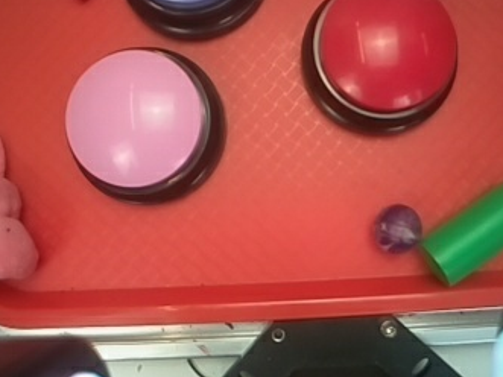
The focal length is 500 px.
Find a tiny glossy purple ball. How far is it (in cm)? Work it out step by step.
Pixel: (397, 227)
Endpoints: (398, 204), (398, 253)
Size in the image = 253 - 204 = 49 px
True size ≈ 2.6 cm
Depth = focal length × true size / size in the image = 500 × 2.6 / 49 = 26.5 cm
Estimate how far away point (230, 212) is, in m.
0.285
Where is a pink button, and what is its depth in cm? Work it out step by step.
Pixel: (139, 117)
Endpoints: (85, 70), (183, 168)
Size in the image = √((183 - 85)² + (168 - 70)²) = 139 px
True size ≈ 7.2 cm
Depth = focal length × true size / size in the image = 500 × 7.2 / 139 = 25.9 cm
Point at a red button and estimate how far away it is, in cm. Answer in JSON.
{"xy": [388, 46], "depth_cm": 25.2}
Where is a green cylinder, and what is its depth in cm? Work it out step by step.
Pixel: (482, 230)
Endpoints: (465, 209), (497, 255)
Size in the image = √((497 - 465)² + (255 - 209)²) = 56 px
True size ≈ 2.9 cm
Depth = focal length × true size / size in the image = 500 × 2.9 / 56 = 25.9 cm
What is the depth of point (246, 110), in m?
0.287
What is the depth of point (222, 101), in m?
0.287
